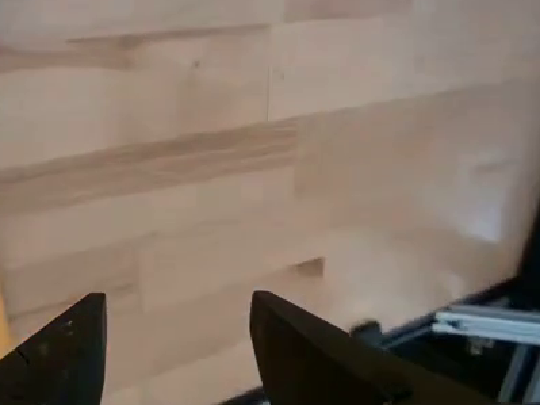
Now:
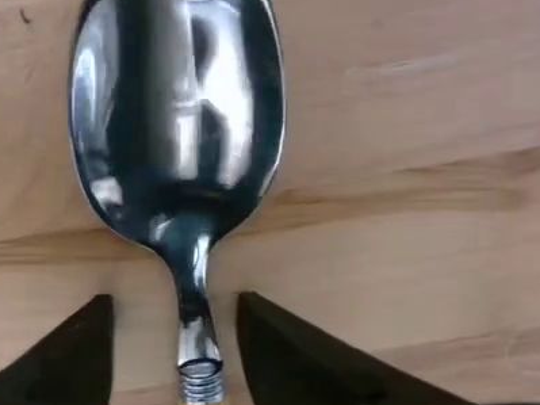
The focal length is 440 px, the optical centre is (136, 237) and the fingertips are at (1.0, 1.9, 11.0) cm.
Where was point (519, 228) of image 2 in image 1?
[133, 81]
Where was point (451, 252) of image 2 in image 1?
[99, 93]
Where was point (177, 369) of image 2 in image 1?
out of view
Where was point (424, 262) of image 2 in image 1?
[84, 97]
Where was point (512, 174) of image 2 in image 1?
[124, 48]
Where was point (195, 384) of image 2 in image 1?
out of view
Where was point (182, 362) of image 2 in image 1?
out of view
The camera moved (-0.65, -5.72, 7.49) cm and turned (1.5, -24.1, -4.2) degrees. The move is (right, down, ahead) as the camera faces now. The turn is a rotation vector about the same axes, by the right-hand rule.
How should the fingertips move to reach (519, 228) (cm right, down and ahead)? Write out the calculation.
Match in image 1: (133, 81)
Lens distortion: small
With the camera's turn undone = (133, 81) rotated by (-1.5, 24.1, 4.2) degrees = (341, 87)
Disparity in x = 341 - 519 = -178 px
Pixels from centre = 341 - 136 = 205 px
Depth = (focal length * move right - pixels from centre * move ahead) / disparity = (440 * (-0.65) - 205 * 7.49) / (-178) = (-286 - 1535.45) / (-178) = -1821.45 / (-178) = 10.2 cm
Right of the camera = (x - centre x) * depth / focal length = (519 - 136) * 10.2 / 440 = 8.9 cm
Down from the camera = (y - centre y) * depth / focal length = (228 - 237) * 10.2 / 440 = -0.2 cm
From the fingertips = (right, down, depth) - fingertips = (8.9, -0.2, 10.2) - (1.0, 1.9, 11.0) = (7.9, -2.1, -0.8) cm
If I closed now, would that point be between the fingertips? no
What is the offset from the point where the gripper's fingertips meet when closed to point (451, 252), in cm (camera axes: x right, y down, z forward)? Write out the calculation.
Match in image 1: (99, 93)
Lens distortion: small
With the camera's turn undone = (99, 93) rotated by (-1.5, 24.1, 4.2) degrees = (301, 102)
Disparity in x = 301 - 451 = -150 px
Pixels from centre = 301 - 136 = 165 px
Depth = (focal length * move right - pixels from centre * move ahead) / disparity = (440 * (-0.65) - 165 * 7.49) / (-150) = (-286 - 1235.85) / (-150) = -1521.85 / (-150) = 10.1 cm
Right of the camera = (x - centre x) * depth / focal length = (451 - 136) * 10.1 / 440 = 7.2 cm
Down from the camera = (y - centre y) * depth / focal length = (252 - 237) * 10.1 / 440 = 0.3 cm
From the fingertips = (right, down, depth) - fingertips = (7.2, 0.3, 10.1) - (1.0, 1.9, 11.0) = (6.2, -1.6, -0.9) cm
If I closed now, would that point be between the fingertips? no
